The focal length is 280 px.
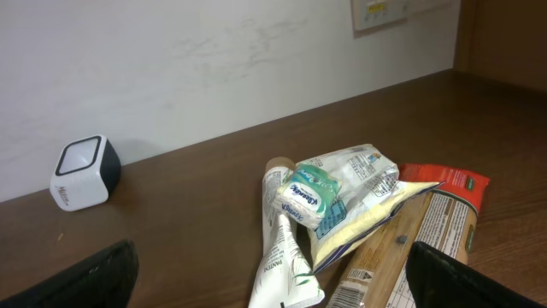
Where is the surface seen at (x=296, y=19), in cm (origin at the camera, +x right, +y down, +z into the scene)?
(4.9, -26.2, 54.1)

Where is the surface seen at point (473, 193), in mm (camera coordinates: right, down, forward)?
(210, 42, 284)

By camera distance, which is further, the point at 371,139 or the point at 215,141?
the point at 215,141

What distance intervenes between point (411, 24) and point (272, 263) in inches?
23.05

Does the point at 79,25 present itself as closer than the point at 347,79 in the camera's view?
Yes

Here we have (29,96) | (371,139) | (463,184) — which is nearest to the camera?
(463,184)

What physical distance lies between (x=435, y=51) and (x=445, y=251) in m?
0.55

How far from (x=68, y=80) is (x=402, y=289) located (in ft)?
2.03

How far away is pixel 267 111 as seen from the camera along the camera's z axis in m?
0.62

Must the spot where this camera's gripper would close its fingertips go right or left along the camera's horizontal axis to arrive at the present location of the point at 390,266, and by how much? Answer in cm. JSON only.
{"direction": "right", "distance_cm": 9.9}

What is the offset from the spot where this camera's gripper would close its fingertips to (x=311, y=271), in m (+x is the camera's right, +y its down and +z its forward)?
(0.034, 0.063, 0.134)

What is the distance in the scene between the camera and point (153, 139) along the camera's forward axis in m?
0.60

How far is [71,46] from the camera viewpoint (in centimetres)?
49.2

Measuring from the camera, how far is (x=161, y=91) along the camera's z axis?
1.821ft

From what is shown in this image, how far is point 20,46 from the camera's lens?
0.48 meters

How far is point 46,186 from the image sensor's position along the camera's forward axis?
60.3 cm

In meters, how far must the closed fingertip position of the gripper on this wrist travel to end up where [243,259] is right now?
0.23

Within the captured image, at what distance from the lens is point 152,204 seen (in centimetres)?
45.4

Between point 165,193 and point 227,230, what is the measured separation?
0.17 m

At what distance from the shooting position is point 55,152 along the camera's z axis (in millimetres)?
573

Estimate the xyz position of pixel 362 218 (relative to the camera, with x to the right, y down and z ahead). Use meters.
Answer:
(0.078, 0.055, 0.234)

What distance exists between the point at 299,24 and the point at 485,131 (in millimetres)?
370

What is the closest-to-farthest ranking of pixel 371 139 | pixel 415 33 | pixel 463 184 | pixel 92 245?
pixel 463 184
pixel 92 245
pixel 371 139
pixel 415 33

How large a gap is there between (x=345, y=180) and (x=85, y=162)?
451 mm

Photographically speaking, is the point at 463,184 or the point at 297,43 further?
the point at 297,43

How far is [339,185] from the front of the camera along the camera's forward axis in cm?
30.0

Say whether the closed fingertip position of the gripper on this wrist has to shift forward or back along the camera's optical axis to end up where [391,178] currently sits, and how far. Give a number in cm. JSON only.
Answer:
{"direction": "forward", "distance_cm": 15.5}
